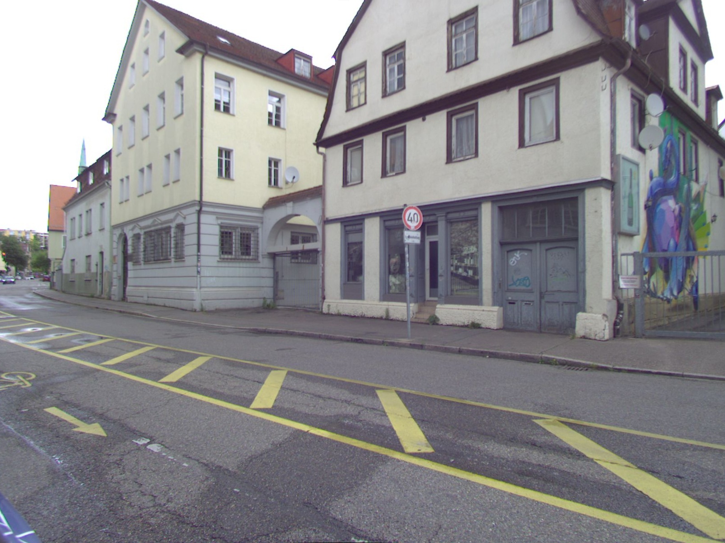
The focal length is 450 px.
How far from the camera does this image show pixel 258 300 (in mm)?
20669

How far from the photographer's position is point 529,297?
12.1 metres

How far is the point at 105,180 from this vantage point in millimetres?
27947

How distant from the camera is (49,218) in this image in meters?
53.5

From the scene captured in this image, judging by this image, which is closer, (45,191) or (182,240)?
(182,240)

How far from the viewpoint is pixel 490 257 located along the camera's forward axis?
12717 millimetres

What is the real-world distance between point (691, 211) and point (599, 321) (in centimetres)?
828

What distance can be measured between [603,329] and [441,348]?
3803 mm

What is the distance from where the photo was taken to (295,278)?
73.0 ft

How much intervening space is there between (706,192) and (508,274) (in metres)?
10.4

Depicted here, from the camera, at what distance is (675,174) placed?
1466 centimetres

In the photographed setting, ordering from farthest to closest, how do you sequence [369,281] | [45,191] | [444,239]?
[45,191] > [369,281] > [444,239]

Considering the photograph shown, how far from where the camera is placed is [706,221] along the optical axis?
17098mm

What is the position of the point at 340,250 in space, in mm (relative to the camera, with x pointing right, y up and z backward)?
(-844, 761, -17006)

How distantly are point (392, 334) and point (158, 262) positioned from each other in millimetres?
14658

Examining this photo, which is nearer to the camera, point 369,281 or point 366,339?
point 366,339

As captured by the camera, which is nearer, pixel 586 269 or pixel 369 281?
pixel 586 269

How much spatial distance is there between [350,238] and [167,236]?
33.0 feet

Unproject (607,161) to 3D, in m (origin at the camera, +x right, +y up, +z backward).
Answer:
(5.79, 2.55, -10.93)

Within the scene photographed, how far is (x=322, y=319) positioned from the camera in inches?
621

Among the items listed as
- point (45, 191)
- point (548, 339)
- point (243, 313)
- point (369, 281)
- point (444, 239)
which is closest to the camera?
point (548, 339)

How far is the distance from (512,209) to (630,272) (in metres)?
3.36

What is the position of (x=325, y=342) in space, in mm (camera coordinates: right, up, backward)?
(-917, -1692, -11047)
